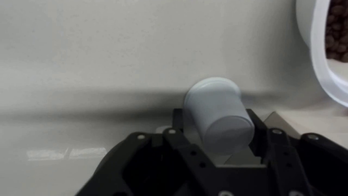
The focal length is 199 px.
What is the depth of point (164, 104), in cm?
17.0
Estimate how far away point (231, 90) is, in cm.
16.6
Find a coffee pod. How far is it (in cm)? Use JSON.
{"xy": [219, 116], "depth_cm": 13.7}
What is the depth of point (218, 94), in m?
0.157
